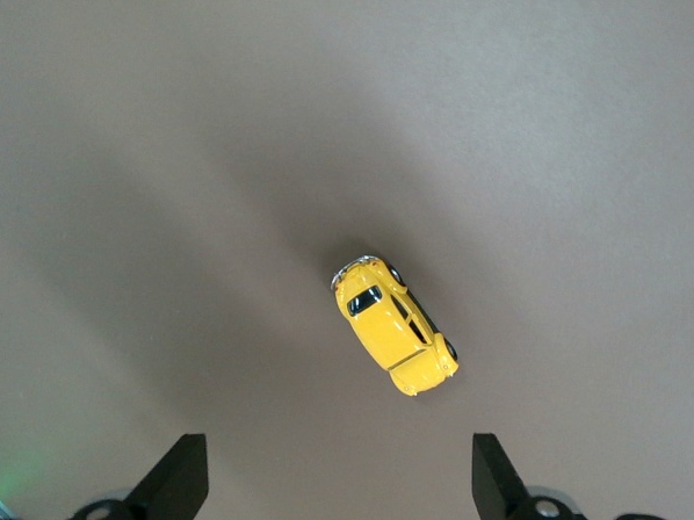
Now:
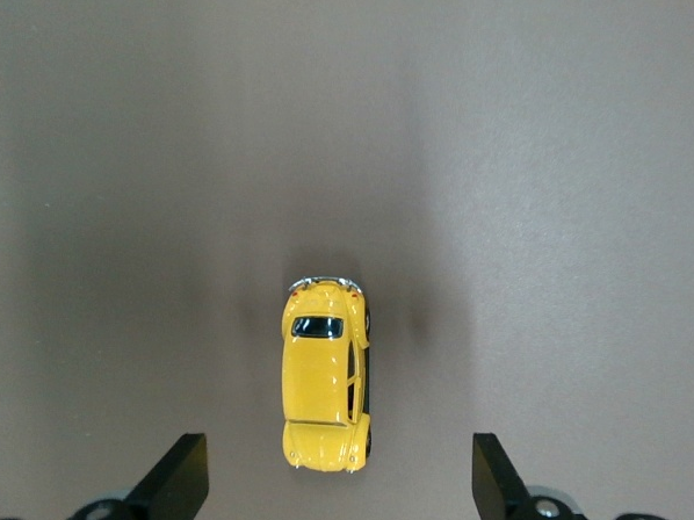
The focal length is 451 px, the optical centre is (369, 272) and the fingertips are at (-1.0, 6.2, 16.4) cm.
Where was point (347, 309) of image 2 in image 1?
[375, 275]
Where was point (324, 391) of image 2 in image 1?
[397, 337]
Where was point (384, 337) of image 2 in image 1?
[415, 275]
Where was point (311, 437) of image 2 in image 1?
[410, 370]
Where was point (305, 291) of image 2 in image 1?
[342, 282]
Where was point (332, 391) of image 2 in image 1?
[401, 334]
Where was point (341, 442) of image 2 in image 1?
[432, 361]
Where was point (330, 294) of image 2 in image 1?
[358, 273]
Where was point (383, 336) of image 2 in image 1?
[413, 275]
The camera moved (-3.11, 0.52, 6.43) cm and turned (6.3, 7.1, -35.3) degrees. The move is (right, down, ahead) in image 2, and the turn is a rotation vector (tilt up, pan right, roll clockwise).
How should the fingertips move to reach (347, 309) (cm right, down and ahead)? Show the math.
In image 1: (375, 275)
Lens distortion: small
With the camera's turn undone = (375, 275) rotated by (-6.3, -7.1, 35.3) degrees = (304, 308)
Disparity in x = 304 - 347 = -43 px
Pixels from centre = 304 - 369 = -65 px
Depth = (focal length * move right - pixels from centre * move ahead) / disparity = (451 * (-3.11) - (-65) * 6.43) / (-43) = (-1402.61 - (-417.95)) / (-43) = -984.66 / (-43) = 22.9 cm
Right of the camera = (x - centre x) * depth / focal length = (347 - 369) * 22.9 / 451 = -1.1 cm
Down from the camera = (y - centre y) * depth / focal length = (309 - 272) * 22.9 / 451 = 1.9 cm
From the fingertips = (right, down, depth) - fingertips = (-1.1, 1.9, 22.9) - (-1.0, 6.2, 16.4) = (-0.1, -4.3, 6.5) cm
Would closing now pinch that exact spot? no
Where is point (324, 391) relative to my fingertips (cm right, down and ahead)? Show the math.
In image 1: (397, 337)
Lens distortion: small
With the camera's turn undone = (397, 337) rotated by (-6.3, -7.1, 35.3) degrees = (285, 374)
Disparity in x = 285 - 324 = -39 px
Pixels from centre = 285 - 369 = -84 px
Depth = (focal length * move right - pixels from centre * move ahead) / disparity = (451 * (-3.11) - (-84) * 6.43) / (-39) = (-1402.61 - (-540.12)) / (-39) = -862.49 / (-39) = 22.1 cm
Right of the camera = (x - centre x) * depth / focal length = (324 - 369) * 22.1 / 451 = -2.2 cm
Down from the camera = (y - centre y) * depth / focal length = (391 - 272) * 22.1 / 451 = 5.8 cm
From the fingertips = (right, down, depth) - fingertips = (-2.2, 5.8, 22.1) - (-1.0, 6.2, 16.4) = (-1.2, -0.4, 5.7) cm
Would closing now pinch that exact spot? no
